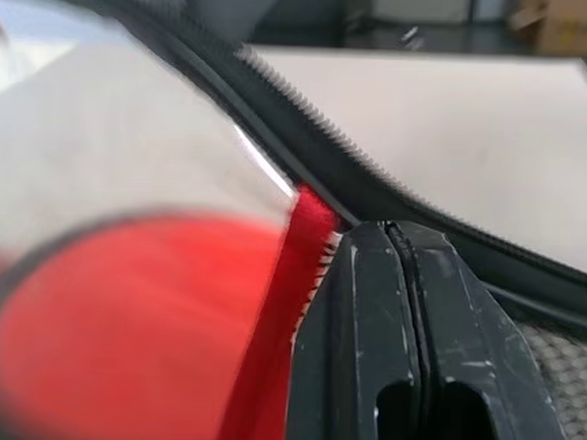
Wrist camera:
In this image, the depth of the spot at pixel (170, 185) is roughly 37.1cm.
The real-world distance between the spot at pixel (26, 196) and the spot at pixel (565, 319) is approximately 35.3cm.
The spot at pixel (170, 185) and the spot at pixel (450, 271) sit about 31.7cm from each other.
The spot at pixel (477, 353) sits 6.2cm from the camera.
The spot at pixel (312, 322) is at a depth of 6.9cm.
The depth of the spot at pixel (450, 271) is 7.3cm.
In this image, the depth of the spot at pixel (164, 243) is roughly 30.1cm.
